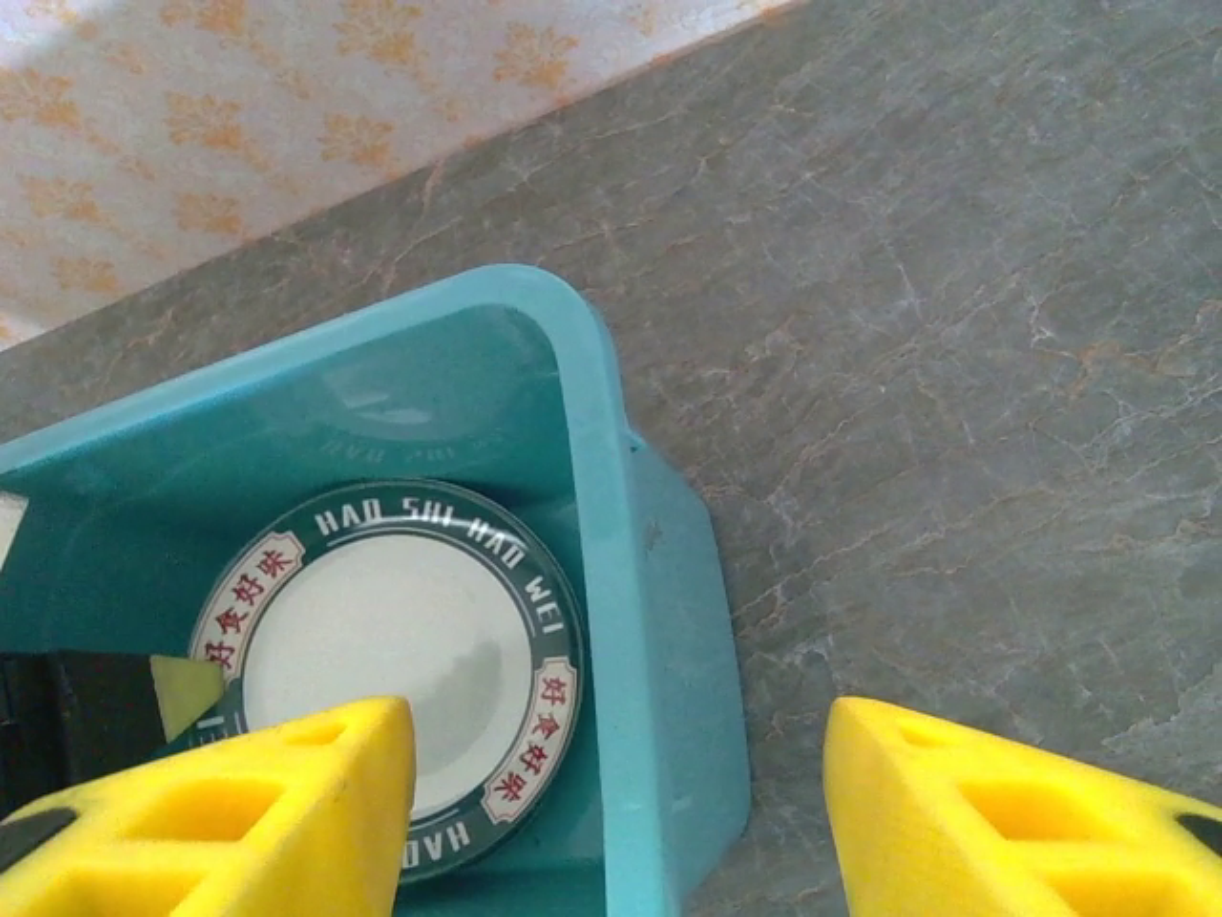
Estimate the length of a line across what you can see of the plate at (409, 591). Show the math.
True size ≈ 18.9 cm
Opposite edges: (240, 556), (560, 763)
Size in pixels = √((560 - 240)² + (763 - 556)²) = 381 px
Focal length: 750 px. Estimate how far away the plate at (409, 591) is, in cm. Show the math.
Depth = focal length × true size / size in pixels = 750 × 18.9 / 381 = 37.2 cm
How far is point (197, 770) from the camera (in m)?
0.07
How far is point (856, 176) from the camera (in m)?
0.40
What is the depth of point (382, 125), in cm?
50.6
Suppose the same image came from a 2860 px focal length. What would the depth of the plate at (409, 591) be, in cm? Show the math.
Depth = focal length × true size / size in pixels = 2860 × 18.9 / 381 = 141.9 cm
